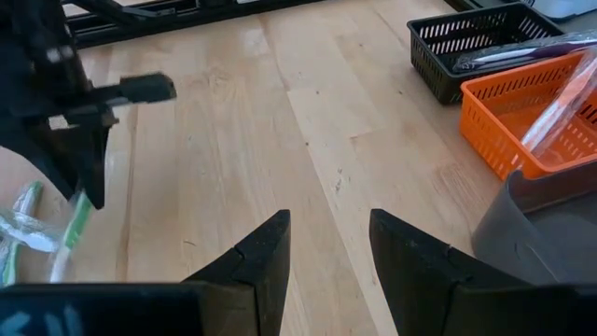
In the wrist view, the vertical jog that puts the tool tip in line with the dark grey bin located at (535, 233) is 42 millimeters down.
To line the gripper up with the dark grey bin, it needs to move 128 millimeters right.
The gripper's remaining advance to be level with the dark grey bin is 56 millimeters.
